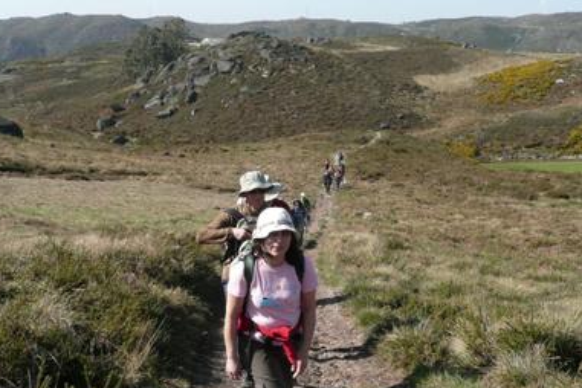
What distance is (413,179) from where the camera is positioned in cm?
4517

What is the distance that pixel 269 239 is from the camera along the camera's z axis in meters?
4.82

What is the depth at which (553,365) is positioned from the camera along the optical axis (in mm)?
6577

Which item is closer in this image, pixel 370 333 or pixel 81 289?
pixel 81 289

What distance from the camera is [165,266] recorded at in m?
10.8

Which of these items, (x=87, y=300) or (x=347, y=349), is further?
(x=347, y=349)

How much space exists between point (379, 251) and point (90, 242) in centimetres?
788

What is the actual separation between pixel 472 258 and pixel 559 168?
38.4 meters

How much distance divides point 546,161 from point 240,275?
5923 centimetres

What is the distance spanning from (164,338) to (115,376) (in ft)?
4.55

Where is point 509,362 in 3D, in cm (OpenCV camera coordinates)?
(234, 181, 656)

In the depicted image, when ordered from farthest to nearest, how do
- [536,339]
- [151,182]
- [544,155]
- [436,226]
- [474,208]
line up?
[544,155] > [151,182] > [474,208] > [436,226] > [536,339]

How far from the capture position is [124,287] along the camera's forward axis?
8.36 meters

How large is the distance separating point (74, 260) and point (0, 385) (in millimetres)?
3830

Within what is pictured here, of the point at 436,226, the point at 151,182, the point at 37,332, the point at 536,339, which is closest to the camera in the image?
the point at 37,332

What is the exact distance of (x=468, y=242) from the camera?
21149 millimetres

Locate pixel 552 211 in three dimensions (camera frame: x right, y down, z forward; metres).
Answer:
(12.55, 0.87, 29.99)

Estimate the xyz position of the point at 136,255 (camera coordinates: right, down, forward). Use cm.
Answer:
(-266, 107, 1073)

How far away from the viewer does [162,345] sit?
738 centimetres

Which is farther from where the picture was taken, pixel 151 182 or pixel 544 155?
pixel 544 155

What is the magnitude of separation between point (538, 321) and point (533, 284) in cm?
571

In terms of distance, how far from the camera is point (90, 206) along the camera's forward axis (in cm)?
2631

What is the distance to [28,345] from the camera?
556 centimetres
